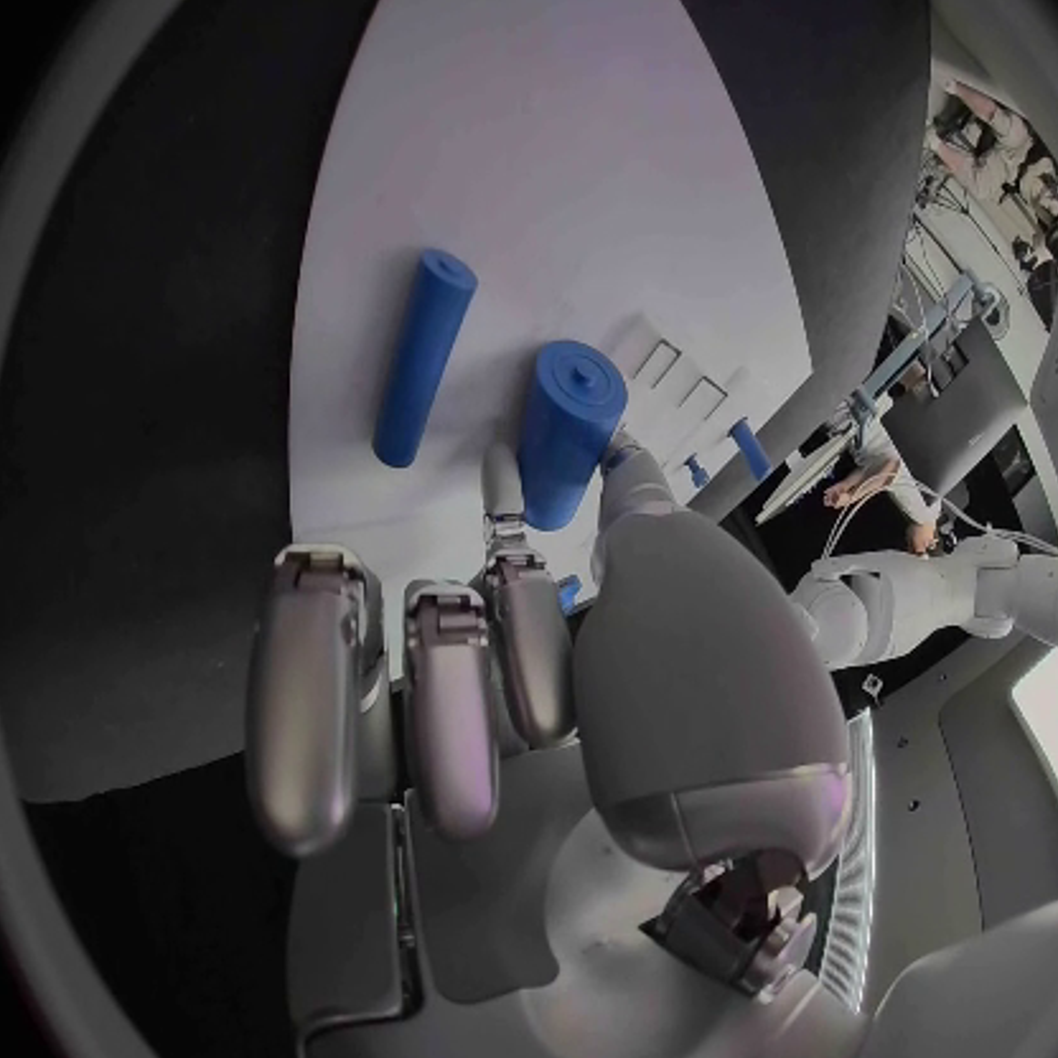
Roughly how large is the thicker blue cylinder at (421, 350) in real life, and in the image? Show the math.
True size ≈ 4.8 cm
Opposite edges: (385, 461), (452, 258)
Size in pixels = sqrt((452 - 385)^2 + (461 - 258)^2) = 214 px
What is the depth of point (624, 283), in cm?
10.2
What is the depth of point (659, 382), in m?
0.134
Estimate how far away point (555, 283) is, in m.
0.090
